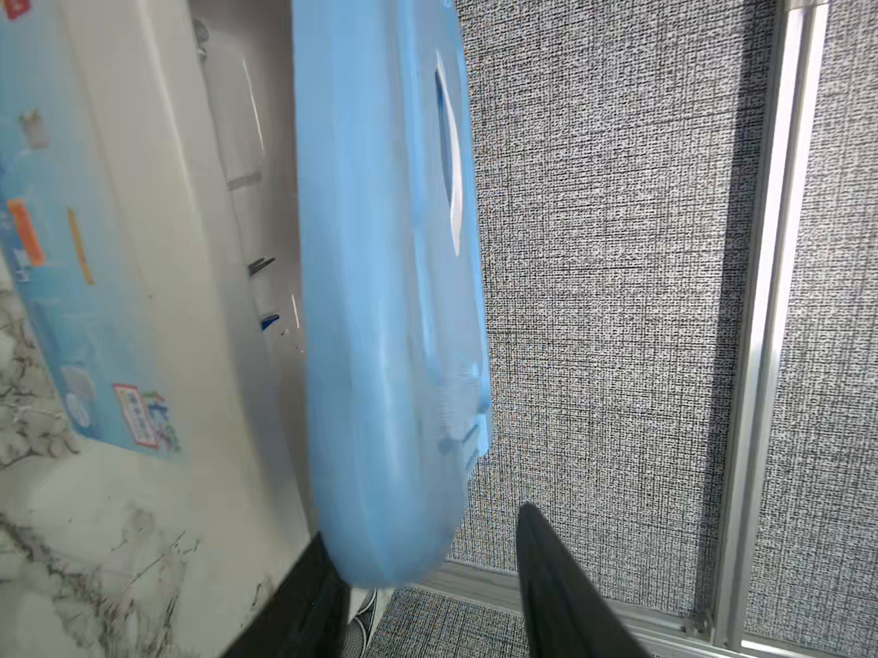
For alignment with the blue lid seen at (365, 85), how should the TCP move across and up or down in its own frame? left: 1.5cm and up: 9.3cm
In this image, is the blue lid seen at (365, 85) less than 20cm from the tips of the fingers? yes
